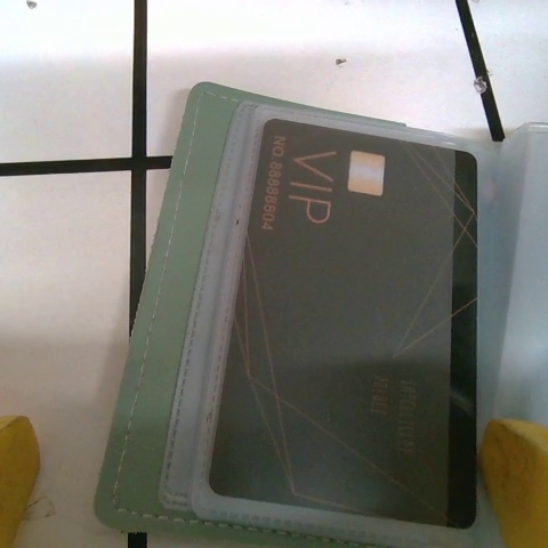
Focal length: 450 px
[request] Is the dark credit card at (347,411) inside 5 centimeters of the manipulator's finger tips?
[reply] yes
